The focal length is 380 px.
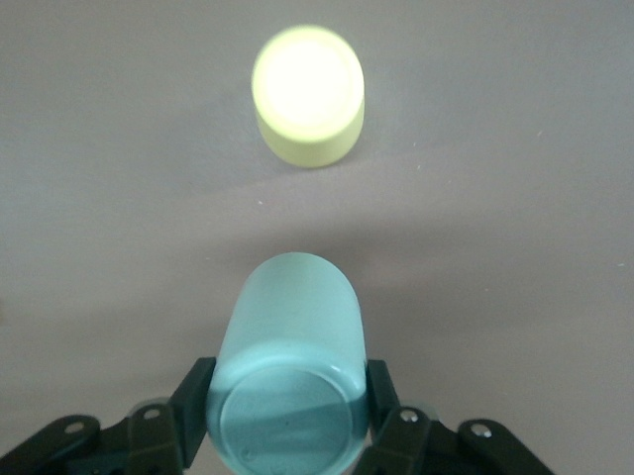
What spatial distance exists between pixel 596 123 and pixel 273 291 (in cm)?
26.4

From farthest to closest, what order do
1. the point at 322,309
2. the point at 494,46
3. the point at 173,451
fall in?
1. the point at 494,46
2. the point at 322,309
3. the point at 173,451

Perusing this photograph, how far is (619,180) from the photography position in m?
0.277

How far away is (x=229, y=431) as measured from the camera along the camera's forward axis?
12.6 centimetres

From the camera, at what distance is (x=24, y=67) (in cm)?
26.9

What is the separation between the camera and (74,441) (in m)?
0.100

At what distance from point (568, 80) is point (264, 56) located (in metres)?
0.218

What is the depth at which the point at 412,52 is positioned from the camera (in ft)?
0.872

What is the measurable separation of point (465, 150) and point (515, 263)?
93 mm

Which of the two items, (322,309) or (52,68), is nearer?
(322,309)

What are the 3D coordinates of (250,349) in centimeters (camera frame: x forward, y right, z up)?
(12.6, -2.3, -3.6)

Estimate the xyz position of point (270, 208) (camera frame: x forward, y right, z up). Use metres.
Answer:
(0.283, -0.036, 0.023)

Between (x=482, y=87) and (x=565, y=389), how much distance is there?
0.796 feet

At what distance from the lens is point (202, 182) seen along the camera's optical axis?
280 mm

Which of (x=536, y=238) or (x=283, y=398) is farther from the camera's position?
(x=536, y=238)

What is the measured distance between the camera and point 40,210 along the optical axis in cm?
28.4

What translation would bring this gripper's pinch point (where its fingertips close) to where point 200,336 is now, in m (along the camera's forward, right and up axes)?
(0.134, -0.082, -0.017)

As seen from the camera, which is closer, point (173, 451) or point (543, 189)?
point (173, 451)

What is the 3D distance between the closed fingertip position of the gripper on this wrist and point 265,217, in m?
0.145

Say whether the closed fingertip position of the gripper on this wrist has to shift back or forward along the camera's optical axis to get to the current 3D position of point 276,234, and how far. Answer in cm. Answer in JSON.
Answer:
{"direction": "forward", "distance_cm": 12.2}

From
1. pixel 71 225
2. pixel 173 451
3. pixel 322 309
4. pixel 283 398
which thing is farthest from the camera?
pixel 71 225

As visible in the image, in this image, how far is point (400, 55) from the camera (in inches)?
10.48

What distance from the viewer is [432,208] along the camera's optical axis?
0.281 metres

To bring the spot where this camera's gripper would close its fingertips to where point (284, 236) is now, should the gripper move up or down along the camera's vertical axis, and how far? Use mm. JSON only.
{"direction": "up", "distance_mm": 62}

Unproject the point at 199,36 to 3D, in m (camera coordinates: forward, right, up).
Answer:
(0.265, -0.084, 0.142)

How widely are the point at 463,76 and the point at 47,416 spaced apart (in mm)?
415

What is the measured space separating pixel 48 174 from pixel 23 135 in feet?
0.106
